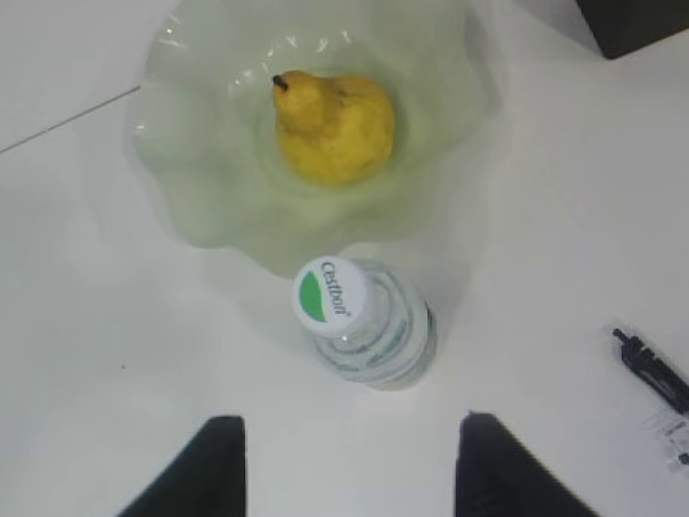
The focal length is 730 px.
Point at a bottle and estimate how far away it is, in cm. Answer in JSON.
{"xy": [369, 322], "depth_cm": 29.2}
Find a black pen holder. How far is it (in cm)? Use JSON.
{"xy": [635, 3], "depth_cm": 40.0}
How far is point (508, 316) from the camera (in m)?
0.441
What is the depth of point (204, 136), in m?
0.491
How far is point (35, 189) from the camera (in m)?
0.535
